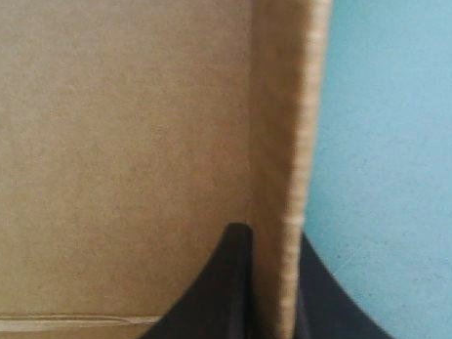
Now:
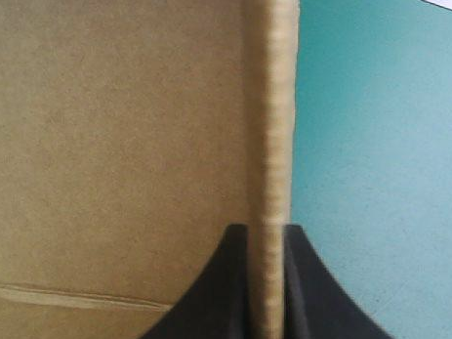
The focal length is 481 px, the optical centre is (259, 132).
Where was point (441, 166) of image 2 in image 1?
[409, 95]
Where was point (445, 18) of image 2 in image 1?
out of view
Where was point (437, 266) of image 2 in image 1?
[405, 212]
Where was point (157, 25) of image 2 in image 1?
out of view
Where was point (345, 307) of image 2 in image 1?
on the gripper
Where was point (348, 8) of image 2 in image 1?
out of view
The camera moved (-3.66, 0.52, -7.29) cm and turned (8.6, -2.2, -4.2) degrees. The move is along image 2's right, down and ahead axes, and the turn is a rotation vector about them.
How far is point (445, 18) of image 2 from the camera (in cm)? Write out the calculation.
Match in image 1: out of view, so can't triangulate
Estimated depth ≈ 52.1 cm
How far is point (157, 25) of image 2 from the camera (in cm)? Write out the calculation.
Match in image 1: out of view, so can't triangulate
Estimated depth ≈ 15.5 cm
